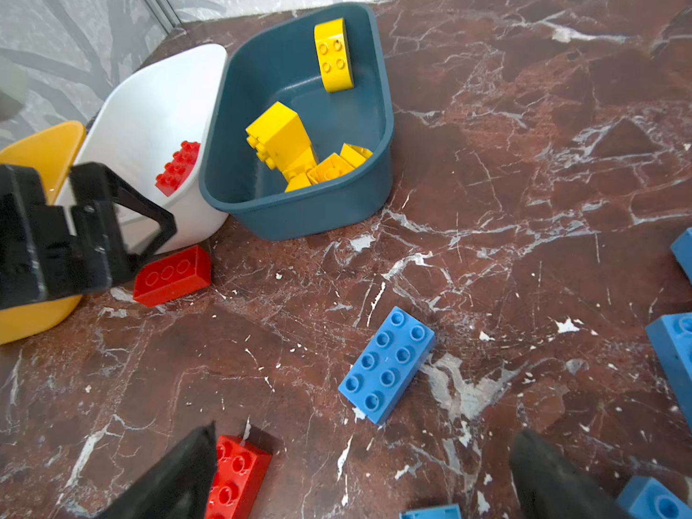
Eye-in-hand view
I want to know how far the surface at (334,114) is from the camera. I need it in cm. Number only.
35.7
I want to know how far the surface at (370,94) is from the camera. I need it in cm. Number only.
35.5
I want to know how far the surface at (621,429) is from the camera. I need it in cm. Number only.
16.5
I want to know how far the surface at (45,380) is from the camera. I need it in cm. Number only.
30.5
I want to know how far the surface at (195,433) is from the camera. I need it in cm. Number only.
9.1
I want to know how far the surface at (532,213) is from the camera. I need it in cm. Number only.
23.7
